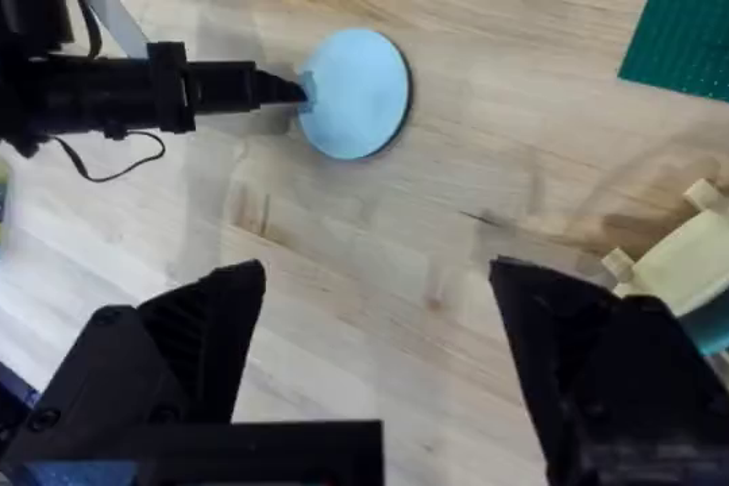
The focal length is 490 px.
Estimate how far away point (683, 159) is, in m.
0.334
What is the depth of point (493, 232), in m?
0.398
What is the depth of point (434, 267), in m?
0.425
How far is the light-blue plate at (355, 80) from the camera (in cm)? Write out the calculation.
Actual size ≈ 11.3 cm
Edge pixels: (354, 30), (354, 158)
Apparent size = 158 - 30 = 128 px
Depth = focal length * actual size / apparent size = 490 * 11.3 / 128 = 43.3 cm
